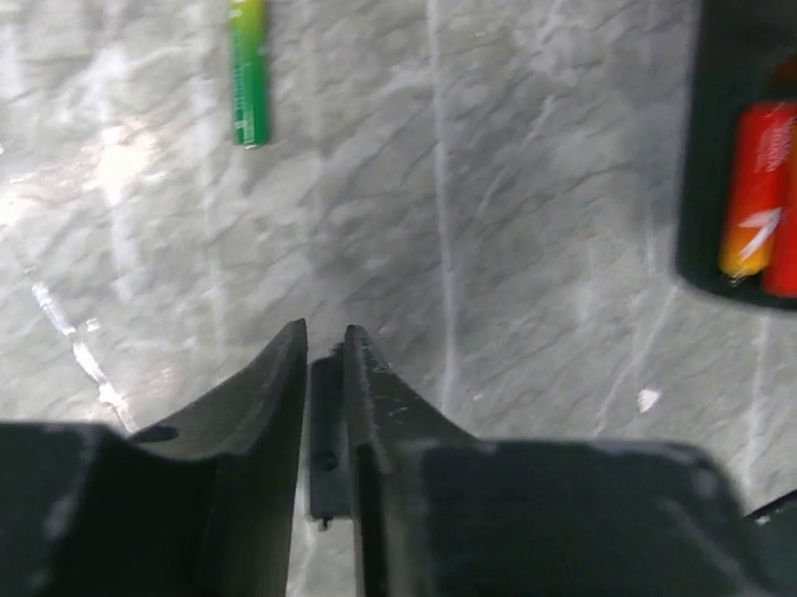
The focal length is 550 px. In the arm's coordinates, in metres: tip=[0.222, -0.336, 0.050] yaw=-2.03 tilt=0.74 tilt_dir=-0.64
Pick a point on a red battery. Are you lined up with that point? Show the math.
Red battery: at (779, 278)
Where the gripper would land if it went straight down: (314, 306)
Gap right in the picture ≈ 0.107 m
Gap up in the picture ≈ 0.020 m
Picture right, in the arm's axes = (cos(yaw), sin(yaw)) = (cos(-2.03), sin(-2.03)) = (-0.443, -0.896)
Picture up, in the arm's axes = (-sin(yaw), cos(yaw)) = (0.896, -0.443)
Move = gap right × picture right + gap up × picture up = 0.107 × (-0.443, -0.896) + 0.020 × (0.896, -0.443) = (-0.029, -0.105) m
New position = tip + move = (0.222, -0.336) + (-0.029, -0.105) = (0.193, -0.441) m
Length of the move = √((-0.029)² + (-0.105)²) = 0.109 m
Lined up (within 0.02 m)? 0.109 ≥ 0.02, so no
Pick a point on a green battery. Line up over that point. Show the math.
Green battery: at (246, 3)
Where the gripper would land if it went straight down: (314, 306)
Gap right in the picture ≈ -0.021 m
Gap up in the picture ≈ 0.092 m
Picture right, in the arm's axes = (cos(yaw), sin(yaw)) = (cos(-2.03), sin(-2.03)) = (-0.443, -0.896)
Picture up, in the arm's axes = (-sin(yaw), cos(yaw)) = (0.896, -0.443)
Move = gap right × picture right + gap up × picture up = -0.021 × (-0.443, -0.896) + 0.092 × (0.896, -0.443) = (0.092, -0.022) m
New position = tip + move = (0.222, -0.336) + (0.092, -0.022) = (0.314, -0.358) m
Length of the move = √(0.092² + (-0.022)²) = 0.095 m
Lined up before moving (within 0.02 m)? 0.095 ≥ 0.02, so no
